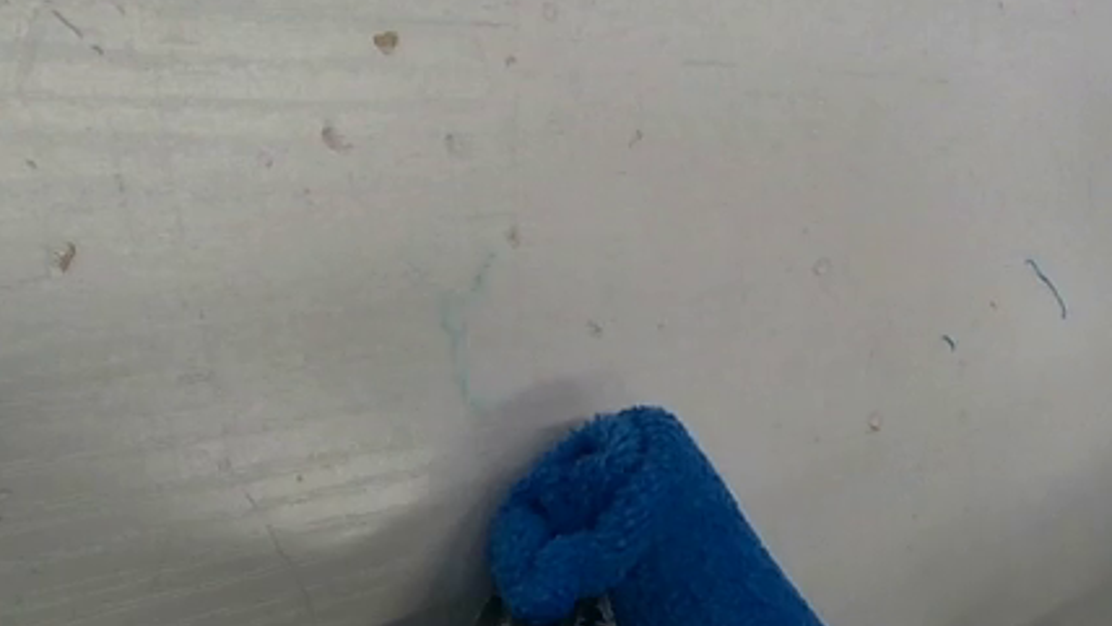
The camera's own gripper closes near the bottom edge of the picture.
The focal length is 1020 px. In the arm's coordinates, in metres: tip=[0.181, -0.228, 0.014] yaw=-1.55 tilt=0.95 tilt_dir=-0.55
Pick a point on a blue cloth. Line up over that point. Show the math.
Blue cloth: pixel (627, 520)
Spot straight below the gripper: (521, 594)
Offset right in the picture: about 0.001 m
Offset up in the picture: about 0.015 m
Picture right, in the arm's axes = (cos(yaw), sin(yaw)) = (cos(-1.55), sin(-1.55)) = (0.021, -1.000)
Picture up, in the arm's axes = (-sin(yaw), cos(yaw)) = (1.000, 0.021)
Move = offset right * picture right + offset up * picture up = 0.001 * (0.021, -1.000) + 0.015 * (1.000, 0.021) = (0.015, -0.001) m
New position = tip + move = (0.181, -0.228) + (0.015, -0.001) = (0.196, -0.229) m
Distance to move = sqrt(0.015^2 + (-0.001)^2) = 0.015 m
Lined up already (within 0.02 m)? 0.015 < 0.02, so yes
